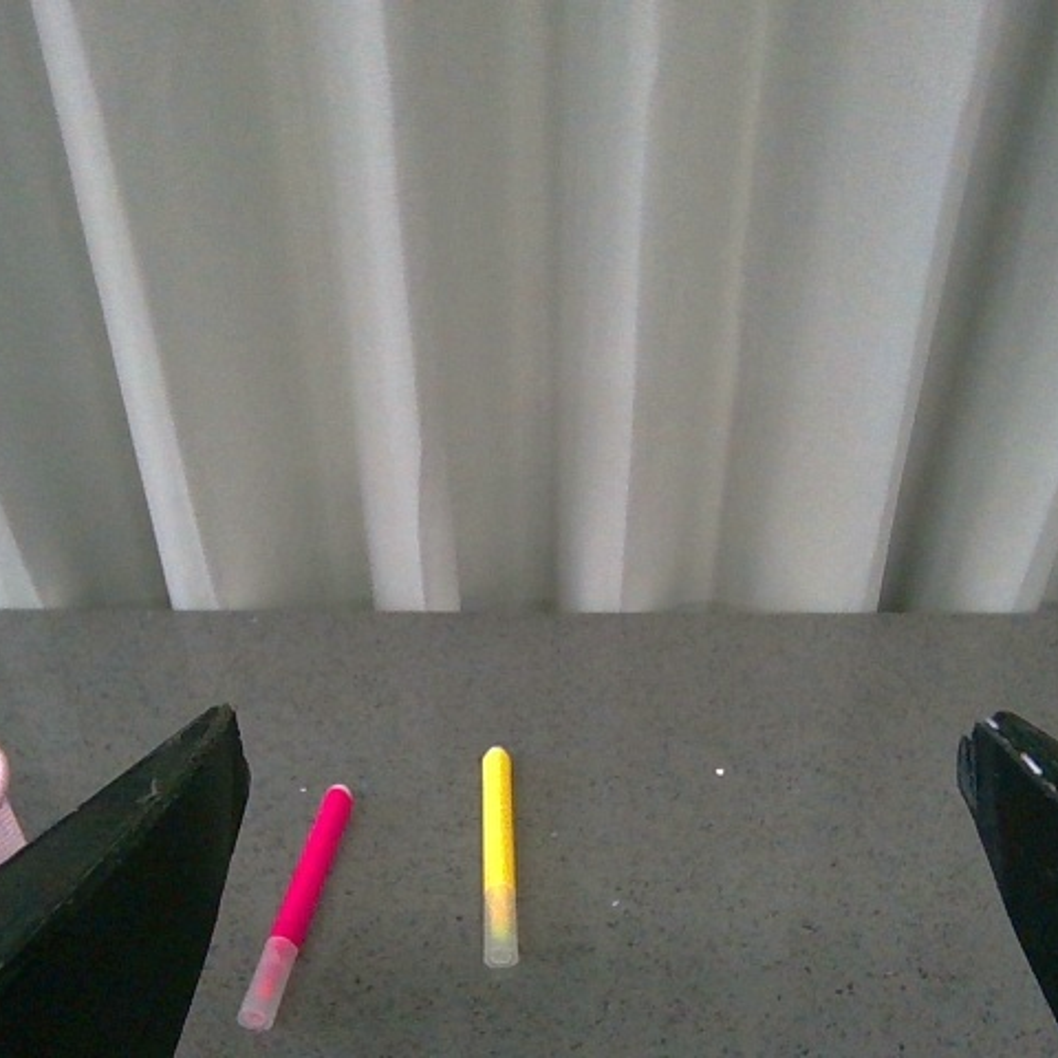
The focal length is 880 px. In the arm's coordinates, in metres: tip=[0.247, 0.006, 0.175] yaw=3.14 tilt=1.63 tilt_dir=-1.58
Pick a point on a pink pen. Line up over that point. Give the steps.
Pink pen: pixel (305, 891)
Going straight down, the gripper lands: below the image
Offset right in the image ≈ -0.118 m
Offset up in the image ≈ 0.216 m
Image right, in the arm's axes = (cos(yaw), sin(yaw)) = (cos(3.14), sin(3.14)) = (-1.000, 0.002)
Image up, in the arm's axes = (-sin(yaw), cos(yaw)) = (-0.002, -1.000)
Move = offset right × image right + offset up × image up = -0.118 × (-1.000, 0.002) + 0.216 × (-0.002, -1.000) = (0.118, -0.216) m
Goal = tip + move = (0.247, 0.006) + (0.118, -0.216) = (0.365, -0.210) m
Distance to move = √(0.118² + (-0.216)²) = 0.246 m
Already lined up (within 0.02 m)? 0.246 ≥ 0.02, so no
